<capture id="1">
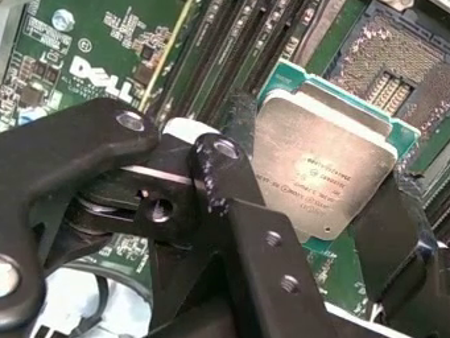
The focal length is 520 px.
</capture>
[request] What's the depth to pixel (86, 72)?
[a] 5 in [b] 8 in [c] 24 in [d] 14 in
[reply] b
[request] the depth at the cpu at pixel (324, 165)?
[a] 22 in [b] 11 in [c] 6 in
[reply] c
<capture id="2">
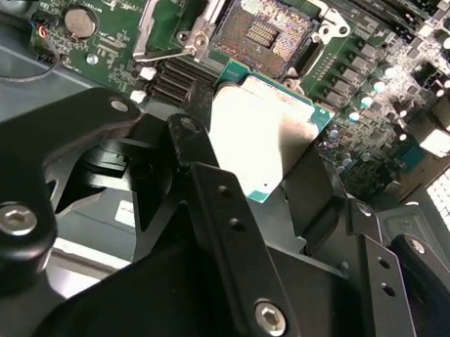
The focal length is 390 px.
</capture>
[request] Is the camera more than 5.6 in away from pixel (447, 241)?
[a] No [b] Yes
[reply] b
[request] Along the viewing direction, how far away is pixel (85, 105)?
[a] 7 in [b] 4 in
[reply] b
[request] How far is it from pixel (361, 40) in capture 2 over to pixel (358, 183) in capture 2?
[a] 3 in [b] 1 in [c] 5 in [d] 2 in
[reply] c
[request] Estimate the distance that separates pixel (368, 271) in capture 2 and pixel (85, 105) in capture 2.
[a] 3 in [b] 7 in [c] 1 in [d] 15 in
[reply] a
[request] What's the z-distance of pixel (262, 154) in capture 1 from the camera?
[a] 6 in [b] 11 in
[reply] a
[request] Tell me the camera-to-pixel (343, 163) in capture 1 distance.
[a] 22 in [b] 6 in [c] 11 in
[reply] b
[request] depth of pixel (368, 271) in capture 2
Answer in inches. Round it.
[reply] 4 in
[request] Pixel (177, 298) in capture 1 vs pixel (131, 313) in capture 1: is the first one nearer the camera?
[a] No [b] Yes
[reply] b
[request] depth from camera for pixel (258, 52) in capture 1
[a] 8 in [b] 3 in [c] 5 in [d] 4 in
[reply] a
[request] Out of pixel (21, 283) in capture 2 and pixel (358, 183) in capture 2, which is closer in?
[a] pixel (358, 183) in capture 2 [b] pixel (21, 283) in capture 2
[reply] b
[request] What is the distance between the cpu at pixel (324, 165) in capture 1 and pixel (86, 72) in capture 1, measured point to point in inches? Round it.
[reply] 4 in
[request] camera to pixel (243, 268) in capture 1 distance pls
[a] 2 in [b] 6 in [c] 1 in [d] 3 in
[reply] d
